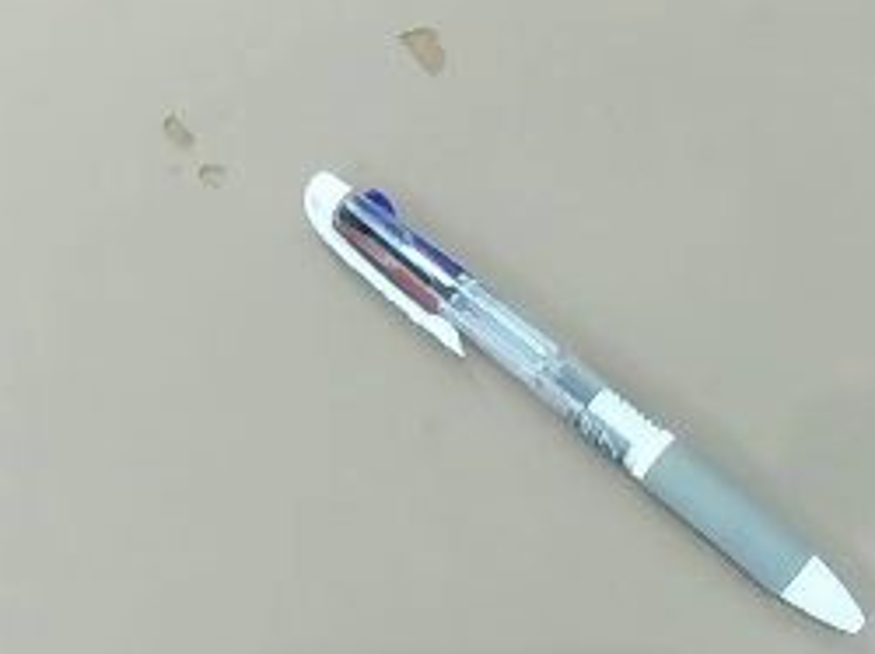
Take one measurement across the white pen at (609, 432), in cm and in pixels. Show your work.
Physical span ≈ 14.1 cm
Endpoints: (309, 184), (851, 632)
Span in pixels = √((851 - 309)² + (632 - 184)²) = 703 px
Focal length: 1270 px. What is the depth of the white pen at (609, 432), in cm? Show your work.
Distance = focal length × physical span / span in pixels = 1270 × 14.1 / 703 = 25.5 cm
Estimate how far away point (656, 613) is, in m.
0.244
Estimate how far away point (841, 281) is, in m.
0.246
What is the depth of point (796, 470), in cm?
24.3
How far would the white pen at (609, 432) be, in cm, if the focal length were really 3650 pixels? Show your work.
Distance = focal length × physical span / span in pixels = 3650 × 14.1 / 703 = 73.2 cm
